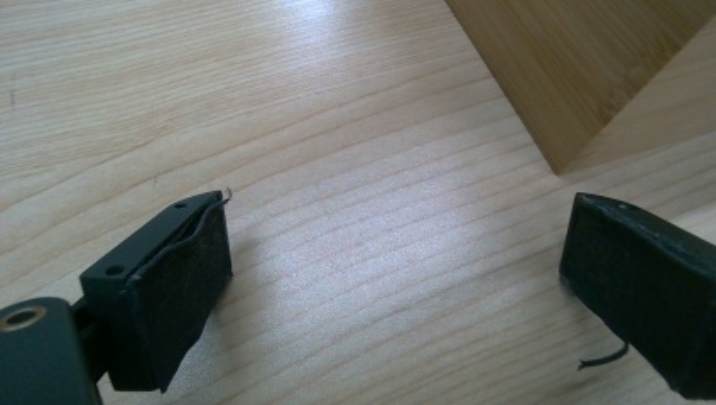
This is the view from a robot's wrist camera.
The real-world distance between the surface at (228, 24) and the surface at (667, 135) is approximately 15 cm.
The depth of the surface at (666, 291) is 6 cm.
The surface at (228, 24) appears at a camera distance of 14 cm.
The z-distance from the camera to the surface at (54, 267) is 10 cm.
